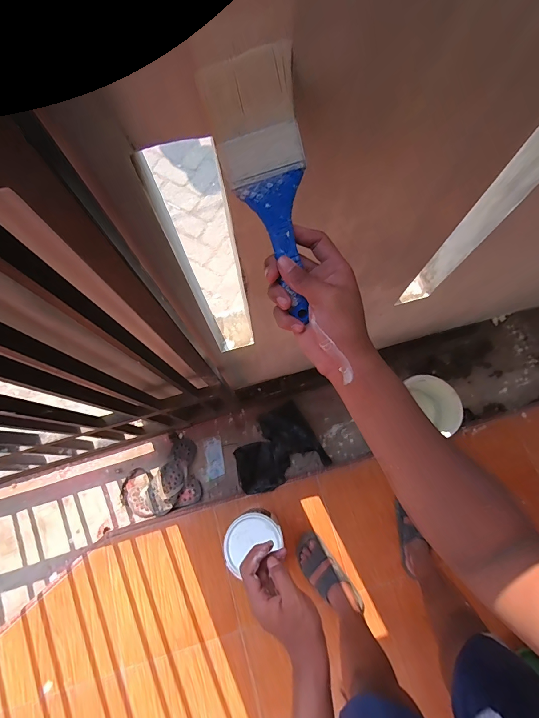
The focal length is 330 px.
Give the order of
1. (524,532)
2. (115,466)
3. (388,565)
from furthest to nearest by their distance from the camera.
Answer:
1. (115,466)
2. (388,565)
3. (524,532)

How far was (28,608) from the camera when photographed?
3.674 ft

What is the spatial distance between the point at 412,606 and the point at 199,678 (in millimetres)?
733

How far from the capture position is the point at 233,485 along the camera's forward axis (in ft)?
4.164

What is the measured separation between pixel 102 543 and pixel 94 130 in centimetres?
134.4

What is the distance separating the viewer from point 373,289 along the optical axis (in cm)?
72.6

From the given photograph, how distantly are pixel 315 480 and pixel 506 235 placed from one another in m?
1.371

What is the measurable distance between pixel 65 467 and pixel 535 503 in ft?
5.765

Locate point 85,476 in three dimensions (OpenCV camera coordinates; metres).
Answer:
(-0.718, 0.461, 1.306)

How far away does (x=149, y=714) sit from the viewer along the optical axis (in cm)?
103.7

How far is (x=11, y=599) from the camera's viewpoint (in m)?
1.184

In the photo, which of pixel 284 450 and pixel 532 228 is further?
pixel 532 228

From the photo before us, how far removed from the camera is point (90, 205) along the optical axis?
0.899 ft

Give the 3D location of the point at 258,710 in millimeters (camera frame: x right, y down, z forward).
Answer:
(-34, 1096, 1042)

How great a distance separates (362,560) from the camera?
119.3cm

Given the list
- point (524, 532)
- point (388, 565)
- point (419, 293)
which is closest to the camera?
point (524, 532)

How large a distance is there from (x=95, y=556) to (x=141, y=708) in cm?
46.7

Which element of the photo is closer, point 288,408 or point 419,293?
point 419,293

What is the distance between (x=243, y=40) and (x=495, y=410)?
1462 mm

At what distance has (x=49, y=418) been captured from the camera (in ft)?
2.539

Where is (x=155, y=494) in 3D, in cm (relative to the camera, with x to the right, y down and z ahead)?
(-42.1, 50.3, 123.9)

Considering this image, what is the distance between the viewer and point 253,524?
1.025 metres

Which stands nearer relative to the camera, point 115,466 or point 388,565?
point 388,565
